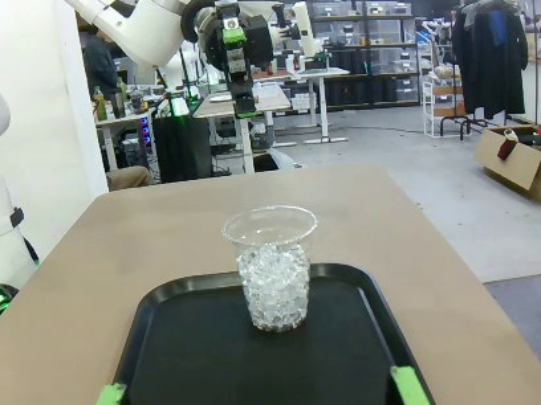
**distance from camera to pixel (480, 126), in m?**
approximately 4.76 m

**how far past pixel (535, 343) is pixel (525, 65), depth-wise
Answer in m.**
approximately 2.12 m

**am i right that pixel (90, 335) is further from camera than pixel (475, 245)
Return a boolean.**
false

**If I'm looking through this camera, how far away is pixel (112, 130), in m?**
approximately 3.17 m

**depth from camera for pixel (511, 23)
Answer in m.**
approximately 3.63 m

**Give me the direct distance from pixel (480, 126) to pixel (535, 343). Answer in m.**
approximately 3.55 m

